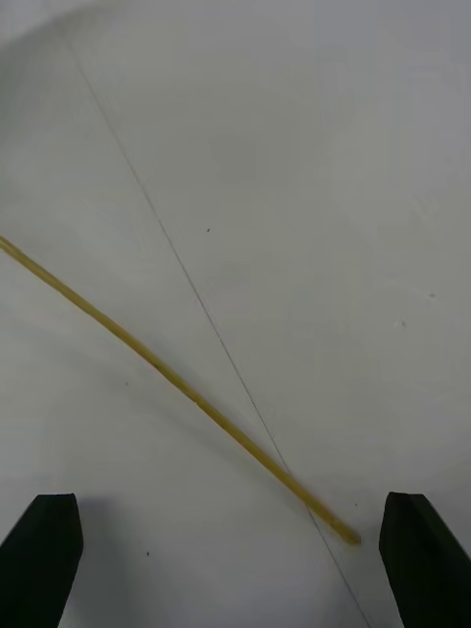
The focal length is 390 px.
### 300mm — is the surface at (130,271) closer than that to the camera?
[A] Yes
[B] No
A

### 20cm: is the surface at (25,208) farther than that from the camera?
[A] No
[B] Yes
A

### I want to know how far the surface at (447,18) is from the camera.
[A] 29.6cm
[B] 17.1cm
B

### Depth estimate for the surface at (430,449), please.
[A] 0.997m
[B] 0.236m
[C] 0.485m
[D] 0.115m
D

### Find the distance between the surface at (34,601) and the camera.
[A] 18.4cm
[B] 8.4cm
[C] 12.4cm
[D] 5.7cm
B

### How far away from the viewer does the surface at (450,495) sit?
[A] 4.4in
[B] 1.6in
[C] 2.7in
A

